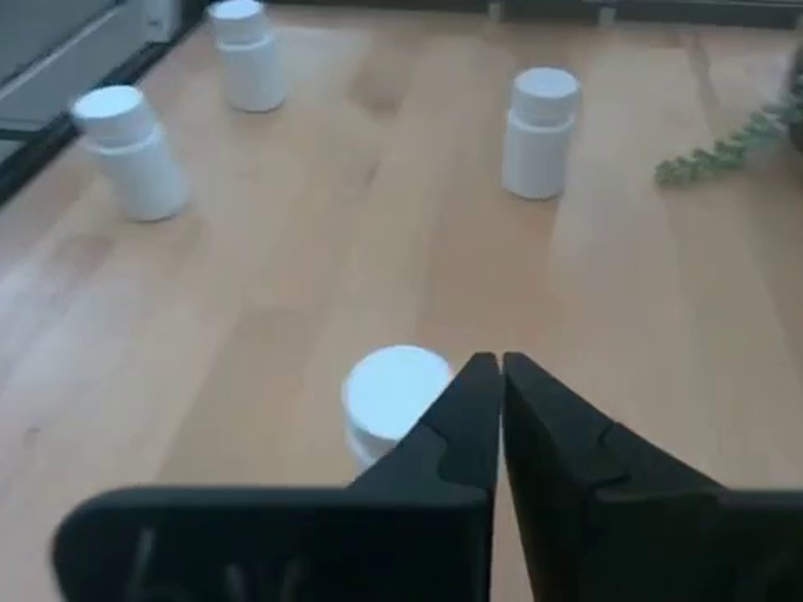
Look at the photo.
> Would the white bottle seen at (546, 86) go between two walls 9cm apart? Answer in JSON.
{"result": true}
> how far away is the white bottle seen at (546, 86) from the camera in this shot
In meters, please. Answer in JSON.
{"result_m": 0.306}
